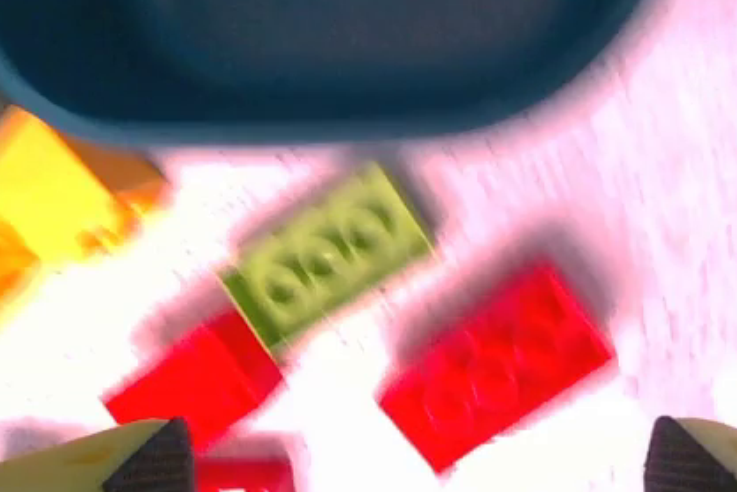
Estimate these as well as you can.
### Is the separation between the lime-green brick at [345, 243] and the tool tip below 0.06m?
no

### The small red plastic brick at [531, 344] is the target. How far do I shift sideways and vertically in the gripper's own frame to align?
right 3.2cm / down 4.9cm

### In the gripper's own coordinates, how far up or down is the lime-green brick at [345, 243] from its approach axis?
down 3.3cm

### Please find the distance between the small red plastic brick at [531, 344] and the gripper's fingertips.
10.4cm

